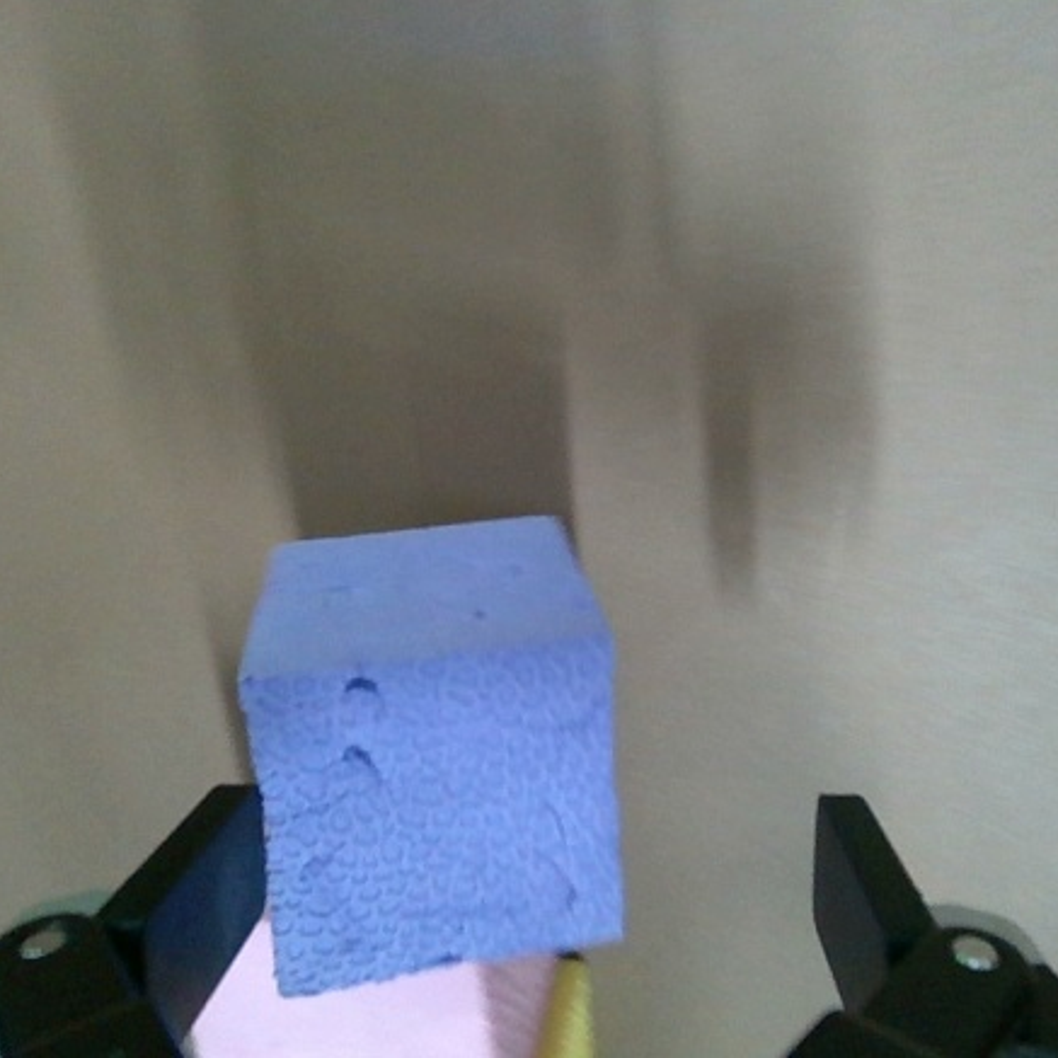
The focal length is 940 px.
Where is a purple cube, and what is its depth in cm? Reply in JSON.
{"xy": [437, 746], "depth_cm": 12.6}
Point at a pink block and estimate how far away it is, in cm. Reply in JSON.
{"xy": [361, 1022], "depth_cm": 17.9}
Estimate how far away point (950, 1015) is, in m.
0.093
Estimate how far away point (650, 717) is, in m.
0.216
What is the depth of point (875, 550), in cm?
19.5
